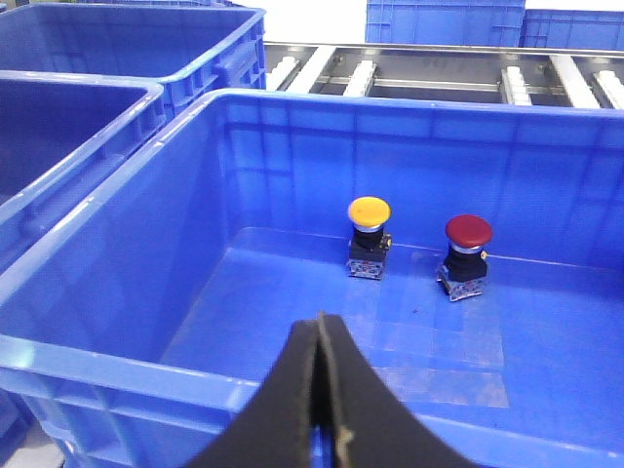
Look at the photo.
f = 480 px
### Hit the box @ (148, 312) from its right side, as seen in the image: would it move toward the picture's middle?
no

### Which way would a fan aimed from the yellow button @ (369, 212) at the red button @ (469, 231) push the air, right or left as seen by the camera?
right

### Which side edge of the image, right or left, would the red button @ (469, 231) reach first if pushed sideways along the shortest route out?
right

